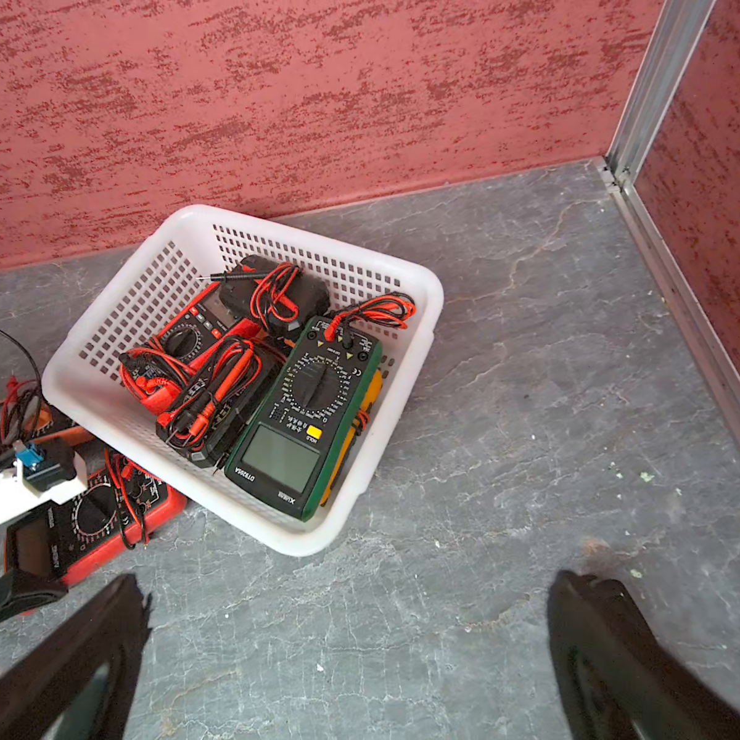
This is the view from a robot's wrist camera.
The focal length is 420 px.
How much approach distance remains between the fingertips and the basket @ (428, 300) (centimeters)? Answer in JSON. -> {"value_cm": 29.8}
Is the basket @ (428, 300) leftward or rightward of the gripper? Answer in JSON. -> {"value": "right"}
